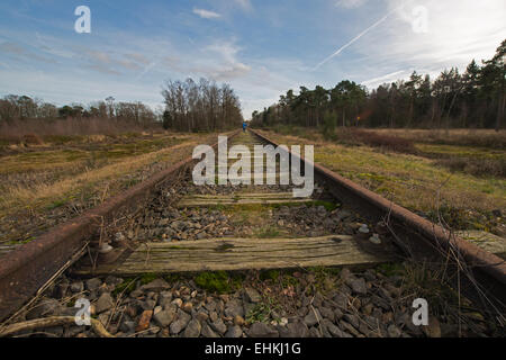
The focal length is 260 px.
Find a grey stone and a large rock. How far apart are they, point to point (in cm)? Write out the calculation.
Grey stone: pixel (262, 331), depth ≈ 79.0 cm
Large rock: pixel (44, 308), depth ≈ 84.6 cm
Difference in the image plane ≈ 71.0 cm
Depth difference = 84.6 - 79.0 = 5.6 cm
Straight-line distance = √(difference in the image plane² + depth difference²) = √(71.0² + 5.6²) = 71.2 cm
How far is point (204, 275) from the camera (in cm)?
101.4
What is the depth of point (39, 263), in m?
0.933
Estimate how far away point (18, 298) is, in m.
0.835
